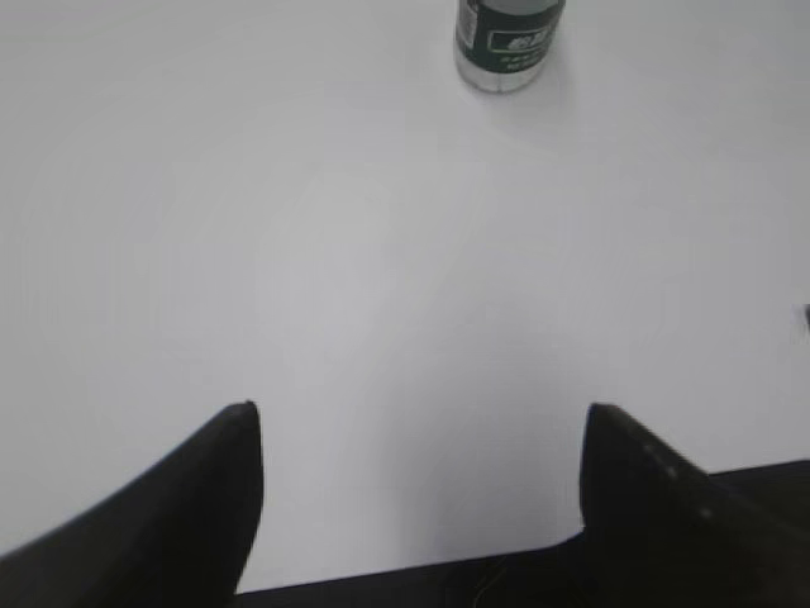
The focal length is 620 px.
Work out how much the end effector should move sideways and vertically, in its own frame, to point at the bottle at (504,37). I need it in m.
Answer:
0.049 m to the right and 0.078 m up
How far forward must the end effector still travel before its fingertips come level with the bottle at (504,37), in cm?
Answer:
26.1 cm
